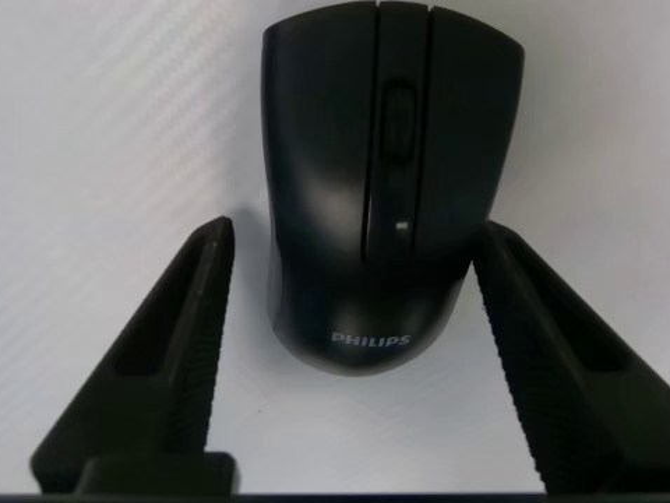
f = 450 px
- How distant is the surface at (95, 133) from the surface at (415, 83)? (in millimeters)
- 87 mm.
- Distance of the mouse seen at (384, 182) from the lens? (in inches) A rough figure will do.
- 4 in.
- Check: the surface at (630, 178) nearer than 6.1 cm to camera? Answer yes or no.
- No.
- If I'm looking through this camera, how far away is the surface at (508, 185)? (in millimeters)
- 138 mm.
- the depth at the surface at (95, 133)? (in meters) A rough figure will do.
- 0.12 m.
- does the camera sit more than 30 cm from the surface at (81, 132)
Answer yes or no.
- No.
